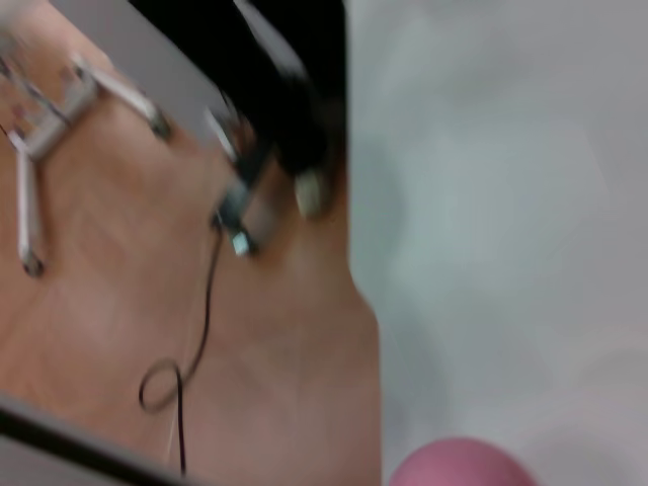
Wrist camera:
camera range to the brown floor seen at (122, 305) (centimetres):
216.8
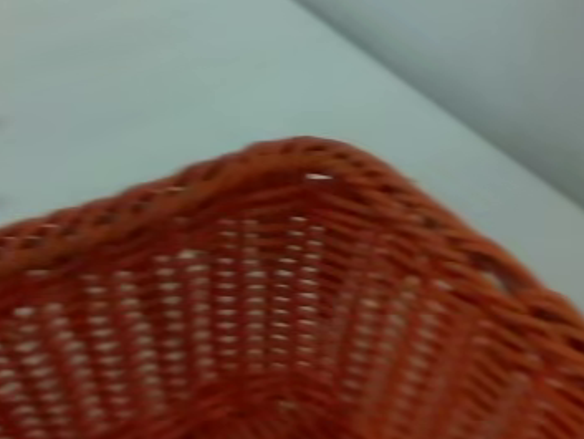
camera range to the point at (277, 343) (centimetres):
42.7
